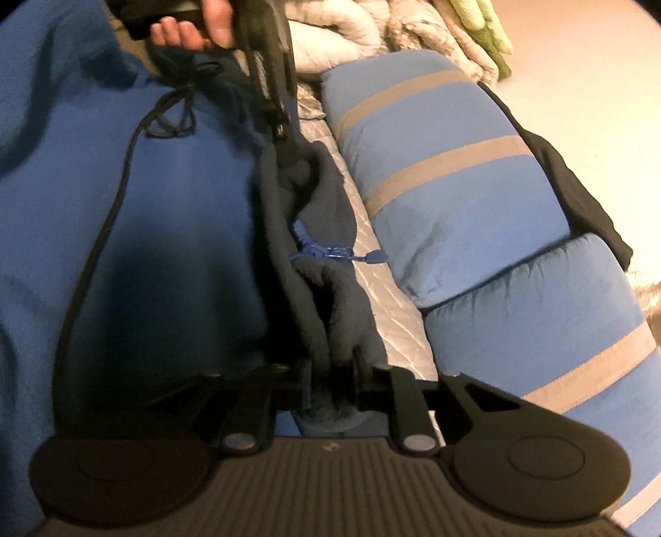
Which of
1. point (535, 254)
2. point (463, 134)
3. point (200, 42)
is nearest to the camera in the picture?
point (200, 42)

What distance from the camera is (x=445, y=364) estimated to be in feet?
1.25

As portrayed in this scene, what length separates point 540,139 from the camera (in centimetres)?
43.0

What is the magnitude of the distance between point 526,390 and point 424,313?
0.657 feet

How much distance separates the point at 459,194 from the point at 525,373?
0.893ft

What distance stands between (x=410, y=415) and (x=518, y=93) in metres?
1.10

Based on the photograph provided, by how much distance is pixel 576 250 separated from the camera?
0.33 metres

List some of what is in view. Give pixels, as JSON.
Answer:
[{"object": "black cable", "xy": [103, 231]}, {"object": "blue zipper", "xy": [326, 250]}, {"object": "blue bed cover", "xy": [144, 206]}]

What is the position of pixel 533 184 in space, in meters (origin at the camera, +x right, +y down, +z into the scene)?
(0.324, -0.153, 0.393)

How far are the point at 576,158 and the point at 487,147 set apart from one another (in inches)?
18.03

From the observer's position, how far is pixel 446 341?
15.33 inches

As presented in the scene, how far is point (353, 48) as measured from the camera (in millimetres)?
576

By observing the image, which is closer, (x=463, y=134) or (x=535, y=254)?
(x=535, y=254)

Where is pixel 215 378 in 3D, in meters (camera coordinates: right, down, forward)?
(-0.034, 0.029, 0.085)

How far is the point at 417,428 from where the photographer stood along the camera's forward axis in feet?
0.20

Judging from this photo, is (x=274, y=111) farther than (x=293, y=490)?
Yes

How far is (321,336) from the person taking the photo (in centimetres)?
12.8

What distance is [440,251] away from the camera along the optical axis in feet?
1.37
